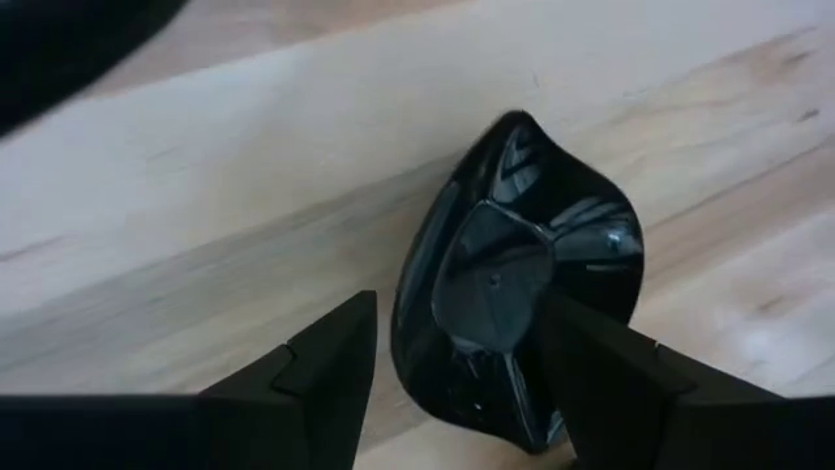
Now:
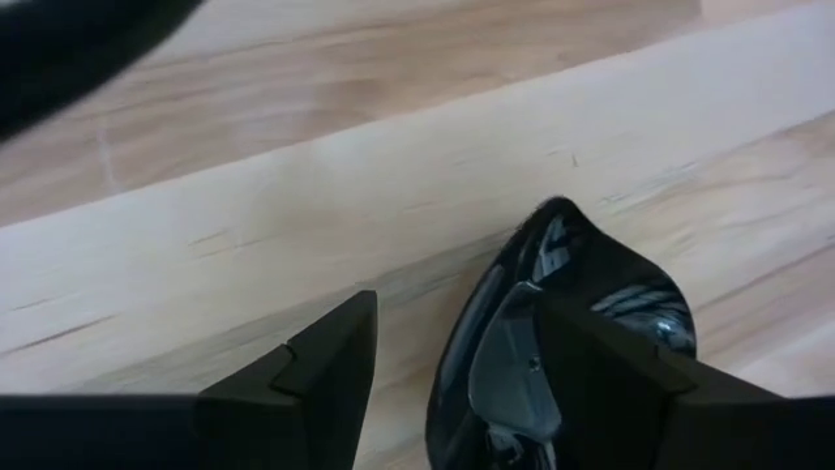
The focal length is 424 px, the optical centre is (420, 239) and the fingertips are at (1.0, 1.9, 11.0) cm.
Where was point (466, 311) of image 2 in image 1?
[426, 229]
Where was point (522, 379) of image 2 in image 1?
[484, 294]
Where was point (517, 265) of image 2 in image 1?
[474, 180]
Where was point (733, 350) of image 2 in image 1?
[681, 267]
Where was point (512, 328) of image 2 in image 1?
[472, 244]
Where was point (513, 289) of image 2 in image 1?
[474, 208]
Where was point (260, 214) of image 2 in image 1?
[213, 133]
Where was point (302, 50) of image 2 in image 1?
out of view
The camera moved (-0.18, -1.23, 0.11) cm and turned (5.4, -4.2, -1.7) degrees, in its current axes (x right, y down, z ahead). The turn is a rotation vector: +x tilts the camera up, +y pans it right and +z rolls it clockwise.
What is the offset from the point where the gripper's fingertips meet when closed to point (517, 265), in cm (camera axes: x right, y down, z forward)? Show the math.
Match in image 1: (474, 180)
Lens distortion: small
Without the rotation = (474, 180) rotated by (-5.4, 4.2, 1.7) degrees = (507, 222)
Disparity in y = 222 - 265 = -43 px
Pixels from centre = 222 - 239 = -17 px
Depth = (focal length * move down - pixels from centre * move ahead) / disparity = (424 * (-1.23) - (-17) * 0.11) / (-43) = (-521.52 - (-1.87)) / (-43) = -519.65 / (-43) = 12.1 cm
Right of the camera = (x - centre x) * depth / focal length = (517 - 420) * 12.1 / 424 = 2.8 cm
Down from the camera = (y - centre y) * depth / focal length = (265 - 239) * 12.1 / 424 = 0.7 cm
Offset = (right, down, depth) - fingertips = (2.8, 0.7, 12.1) - (1.0, 1.9, 11.0) = (1.8, -1.2, 1.1) cm
Between the fingers? maybe
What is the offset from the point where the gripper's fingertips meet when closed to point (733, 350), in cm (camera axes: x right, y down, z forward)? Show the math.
Match in image 1: (681, 267)
Lens distortion: small
Without the rotation = (681, 267) rotated by (-5.4, 4.2, 1.7) degrees = (728, 319)
Disparity in y = 319 - 350 = -31 px
Pixels from centre = 319 - 239 = 80 px
Depth = (focal length * move down - pixels from centre * move ahead) / disparity = (424 * (-1.23) - 80 * 0.11) / (-31) = (-521.52 - 8.8) / (-31) = -530.32 / (-31) = 17.1 cm
Right of the camera: about 12.8 cm
Down from the camera: about 4.5 cm
Offset = (right, down, depth) - fingertips = (12.8, 4.5, 17.1) - (1.0, 1.9, 11.0) = (11.8, 2.6, 6.1) cm
Between the fingers? no
